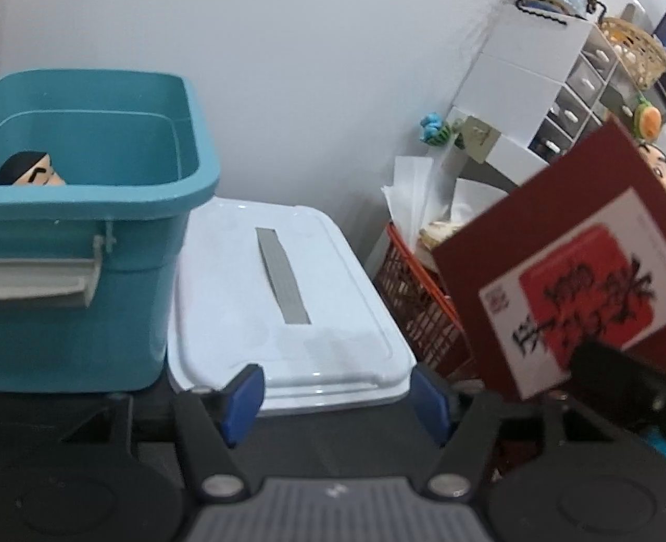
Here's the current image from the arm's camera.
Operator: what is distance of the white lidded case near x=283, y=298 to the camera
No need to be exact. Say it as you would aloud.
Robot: thirty-two centimetres
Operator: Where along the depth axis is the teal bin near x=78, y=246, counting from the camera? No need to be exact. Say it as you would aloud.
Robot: twelve centimetres
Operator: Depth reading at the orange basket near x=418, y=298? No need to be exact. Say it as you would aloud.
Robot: forty-two centimetres
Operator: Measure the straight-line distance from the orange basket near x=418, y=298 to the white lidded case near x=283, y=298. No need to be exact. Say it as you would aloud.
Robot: seventeen centimetres
